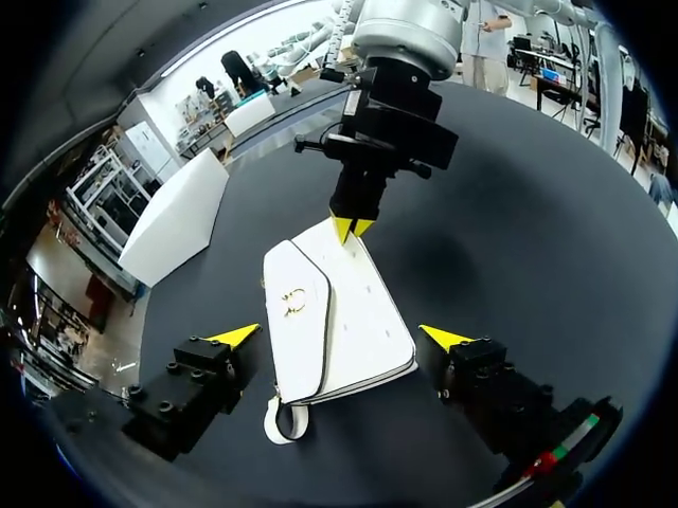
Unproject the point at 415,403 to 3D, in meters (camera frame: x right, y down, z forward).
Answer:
(0.076, 0.149, 0.174)

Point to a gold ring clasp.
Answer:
(295,302)

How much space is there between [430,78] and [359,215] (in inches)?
6.31

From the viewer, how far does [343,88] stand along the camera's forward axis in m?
1.083

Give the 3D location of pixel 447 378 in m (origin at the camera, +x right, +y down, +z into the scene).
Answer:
(0.044, 0.051, 0.072)

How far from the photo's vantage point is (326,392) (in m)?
0.164

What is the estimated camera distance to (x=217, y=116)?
366.6 cm

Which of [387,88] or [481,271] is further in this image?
[481,271]

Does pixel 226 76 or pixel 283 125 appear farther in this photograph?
pixel 226 76

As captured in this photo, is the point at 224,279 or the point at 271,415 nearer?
the point at 271,415

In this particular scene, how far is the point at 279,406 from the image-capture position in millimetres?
182

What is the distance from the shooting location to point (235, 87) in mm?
3128

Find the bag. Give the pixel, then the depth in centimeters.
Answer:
(350, 307), 20.8 centimeters

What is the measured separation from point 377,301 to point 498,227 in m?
0.208

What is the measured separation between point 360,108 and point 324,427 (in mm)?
307

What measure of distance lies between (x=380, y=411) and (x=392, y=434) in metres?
0.030

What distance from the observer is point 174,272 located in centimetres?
49.7

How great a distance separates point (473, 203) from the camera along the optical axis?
290 millimetres

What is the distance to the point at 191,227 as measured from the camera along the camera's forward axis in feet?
1.474
